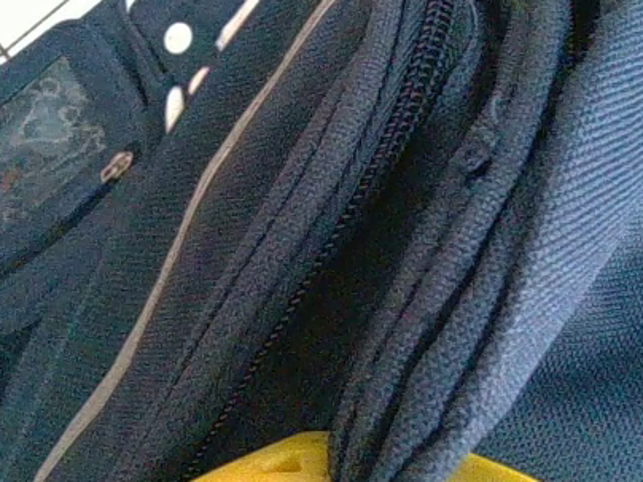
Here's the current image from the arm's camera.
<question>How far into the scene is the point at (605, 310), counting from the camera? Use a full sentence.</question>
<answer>In this image, the depth of the point at (605, 310) is roughly 10.6 cm.</answer>
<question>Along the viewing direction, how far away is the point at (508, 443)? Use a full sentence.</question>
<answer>The camera depth at the point at (508, 443) is 9.5 cm.</answer>
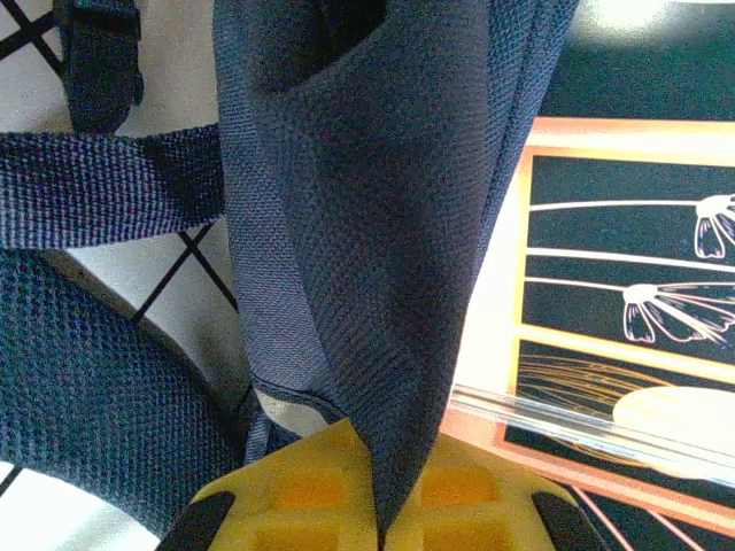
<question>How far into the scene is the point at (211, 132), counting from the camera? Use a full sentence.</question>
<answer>In this image, the depth of the point at (211, 132) is roughly 15.3 cm.</answer>
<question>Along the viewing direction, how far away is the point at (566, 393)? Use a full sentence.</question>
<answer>The camera depth at the point at (566, 393) is 79.5 cm.</answer>
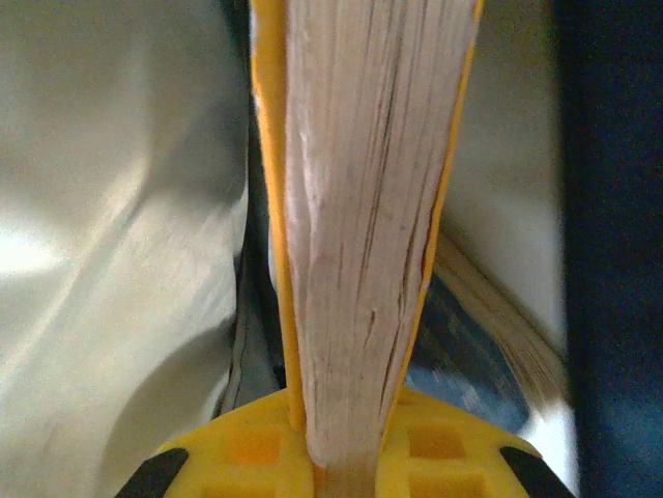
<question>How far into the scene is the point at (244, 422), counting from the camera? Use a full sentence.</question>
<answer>In this image, the depth of the point at (244, 422) is roughly 7.1 cm.</answer>
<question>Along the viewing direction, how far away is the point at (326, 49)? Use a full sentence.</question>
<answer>The camera depth at the point at (326, 49) is 4.6 cm.</answer>
